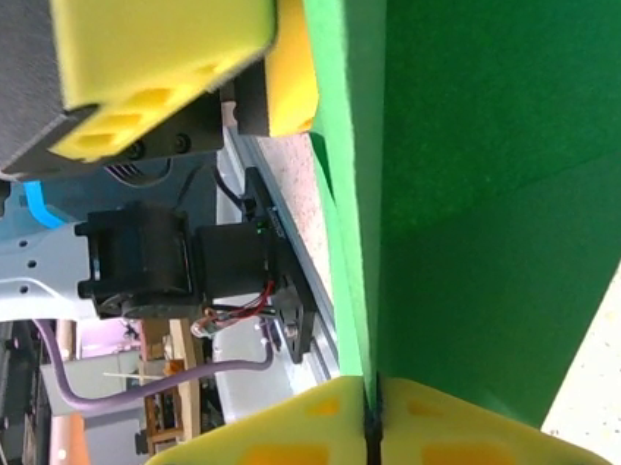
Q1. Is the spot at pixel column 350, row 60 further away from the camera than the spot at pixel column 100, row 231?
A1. no

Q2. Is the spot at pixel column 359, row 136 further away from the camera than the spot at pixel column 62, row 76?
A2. no

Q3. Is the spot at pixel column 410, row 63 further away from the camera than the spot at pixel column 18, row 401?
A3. no

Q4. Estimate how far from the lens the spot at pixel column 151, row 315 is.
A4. roughly 455 millimeters

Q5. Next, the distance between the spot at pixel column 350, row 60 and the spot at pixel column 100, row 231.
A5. roughly 410 millimeters

